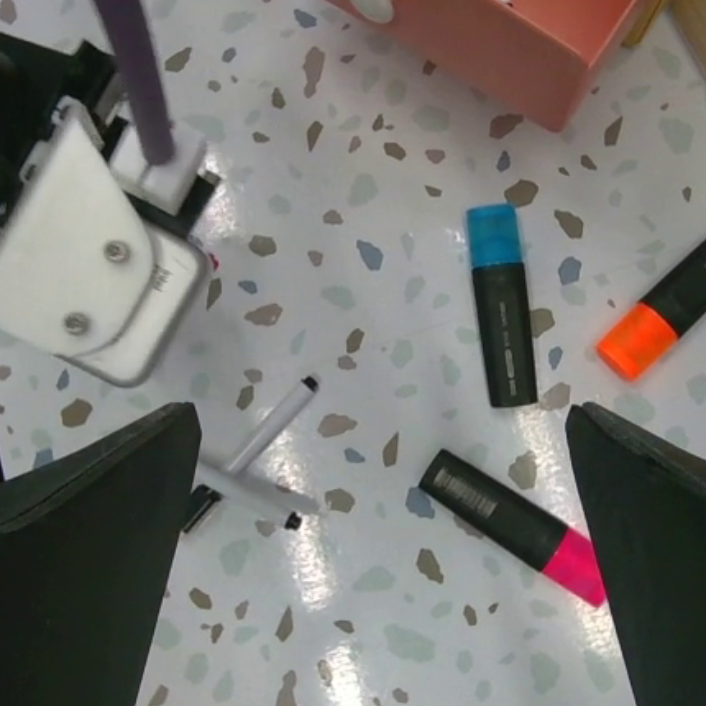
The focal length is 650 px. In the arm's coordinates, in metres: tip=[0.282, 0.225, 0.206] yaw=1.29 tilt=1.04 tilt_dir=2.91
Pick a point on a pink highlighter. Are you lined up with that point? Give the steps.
Pink highlighter: pixel (513, 526)
Spot straight below the gripper: (414, 434)
Offset right in the picture ≈ 0.048 m
Offset up in the picture ≈ -0.045 m
Picture right, in the arm's axes = (cos(yaw), sin(yaw)) = (cos(1.29), sin(1.29)) = (0.277, 0.961)
Picture up, in the arm's axes = (-sin(yaw), cos(yaw)) = (-0.961, 0.277)
Move = offset right * picture right + offset up * picture up = 0.048 * (0.277, 0.961) + (-0.045) * (-0.961, 0.277) = (0.057, 0.034) m
Target = tip + move = (0.282, 0.225) + (0.057, 0.034) = (0.339, 0.259) m
Length of the move = sqrt(0.057^2 + 0.034^2) = 0.066 m
Lined up (within 0.02 m)? 0.066 >= 0.02, so no
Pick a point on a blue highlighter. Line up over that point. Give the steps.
Blue highlighter: pixel (499, 307)
Spot straight below the gripper: (414, 434)
Offset right in the picture ≈ 0.044 m
Offset up in the picture ≈ 0.063 m
Picture right, in the arm's axes = (cos(yaw), sin(yaw)) = (cos(1.29), sin(1.29)) = (0.277, 0.961)
Picture up, in the arm's axes = (-sin(yaw), cos(yaw)) = (-0.961, 0.277)
Move = offset right * picture right + offset up * picture up = 0.044 * (0.277, 0.961) + 0.063 * (-0.961, 0.277) = (-0.048, 0.060) m
Target = tip + move = (0.282, 0.225) + (-0.048, 0.060) = (0.234, 0.285) m
Length of the move = sqrt((-0.048)^2 + 0.060^2) = 0.077 m
Lined up to begin with (within 0.02 m)? 0.077 >= 0.02, so no
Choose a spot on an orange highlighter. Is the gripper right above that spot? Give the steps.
Orange highlighter: pixel (685, 296)
Spot straight below the gripper: (414, 434)
Offset right in the picture ≈ 0.137 m
Offset up in the picture ≈ 0.068 m
Picture right, in the arm's axes = (cos(yaw), sin(yaw)) = (cos(1.29), sin(1.29)) = (0.277, 0.961)
Picture up, in the arm's axes = (-sin(yaw), cos(yaw)) = (-0.961, 0.277)
Move = offset right * picture right + offset up * picture up = 0.137 * (0.277, 0.961) + 0.068 * (-0.961, 0.277) = (-0.027, 0.150) m
Target = tip + move = (0.282, 0.225) + (-0.027, 0.150) = (0.255, 0.375) m
Length of the move = sqrt((-0.027)^2 + 0.150^2) = 0.152 m
Lined up (within 0.02 m)? 0.152 >= 0.02, so no
